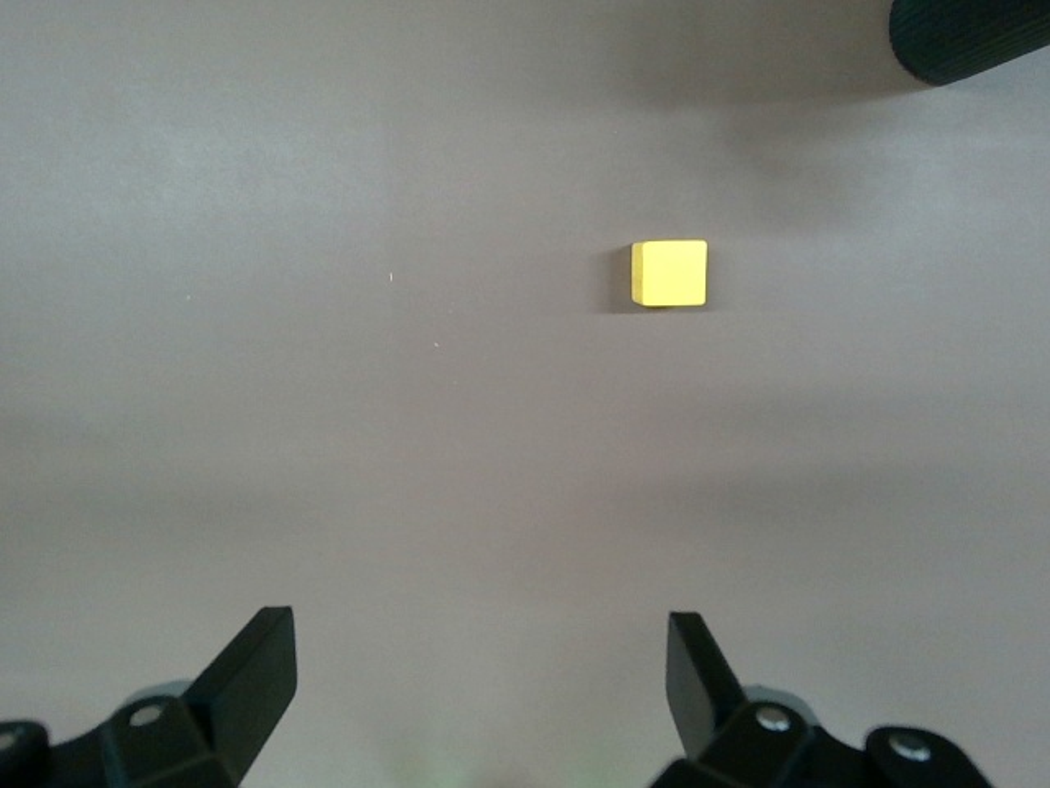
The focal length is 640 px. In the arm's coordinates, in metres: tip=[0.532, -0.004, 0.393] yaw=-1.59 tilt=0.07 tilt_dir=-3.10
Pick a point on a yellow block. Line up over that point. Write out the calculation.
Yellow block: at (668, 270)
Spot straight below the gripper: (510, 381)
Gap right in the image ≈ 0.123 m
Gap up in the image ≈ 0.093 m
Image right, in the arm's axes = (cos(yaw), sin(yaw)) = (cos(-1.59), sin(-1.59)) = (-0.019, -1.000)
Image up, in the arm's axes = (-sin(yaw), cos(yaw)) = (1.000, -0.019)
Move = gap right · image right + gap up · image up = 0.123 · (-0.019, -1.000) + 0.093 · (1.000, -0.019) = (0.091, -0.125) m
Target = tip + move = (0.532, -0.004) + (0.091, -0.125) = (0.623, -0.129) m
Distance to move = √(0.091² + (-0.125)²) = 0.155 m
Lined up already (within 0.02 m)? 0.155 ≥ 0.02, so no
